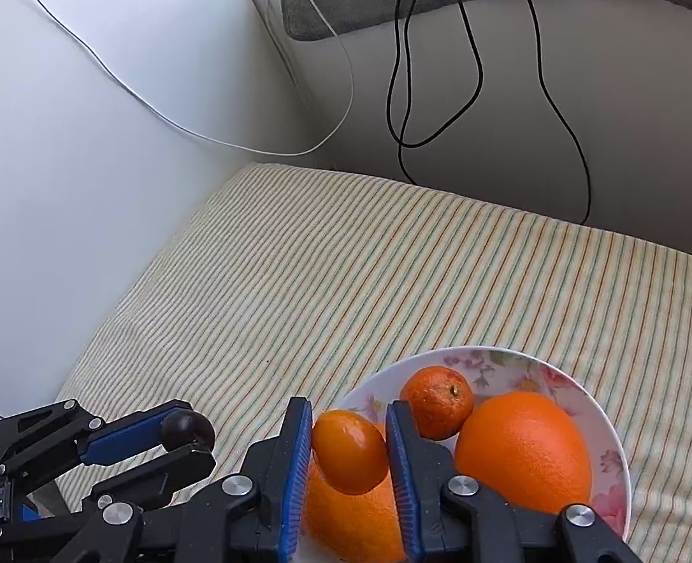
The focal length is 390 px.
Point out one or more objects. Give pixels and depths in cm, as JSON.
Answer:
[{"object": "small orange fruit", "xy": [350, 451], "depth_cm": 10.6}]

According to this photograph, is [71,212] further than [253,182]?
No

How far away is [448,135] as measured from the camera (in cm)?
42.9

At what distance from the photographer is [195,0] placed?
0.38 metres

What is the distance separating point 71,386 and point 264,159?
399 mm

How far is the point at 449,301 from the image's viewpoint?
0.884 feet

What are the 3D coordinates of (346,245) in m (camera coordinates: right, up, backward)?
(0.000, 0.031, -0.337)

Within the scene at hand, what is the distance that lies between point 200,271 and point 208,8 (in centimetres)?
34.5

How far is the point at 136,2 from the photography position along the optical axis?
0.32 meters

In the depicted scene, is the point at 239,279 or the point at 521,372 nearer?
the point at 521,372

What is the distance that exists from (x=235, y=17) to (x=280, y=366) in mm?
457

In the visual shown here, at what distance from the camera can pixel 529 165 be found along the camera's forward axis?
1.327ft

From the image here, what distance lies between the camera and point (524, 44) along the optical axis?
293 mm

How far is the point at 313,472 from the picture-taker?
0.489ft

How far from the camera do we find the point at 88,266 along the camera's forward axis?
0.39 meters

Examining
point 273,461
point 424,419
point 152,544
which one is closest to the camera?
point 152,544

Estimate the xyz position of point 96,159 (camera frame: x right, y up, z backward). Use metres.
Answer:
(-0.277, 0.142, -0.360)

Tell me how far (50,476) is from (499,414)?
21.2 centimetres
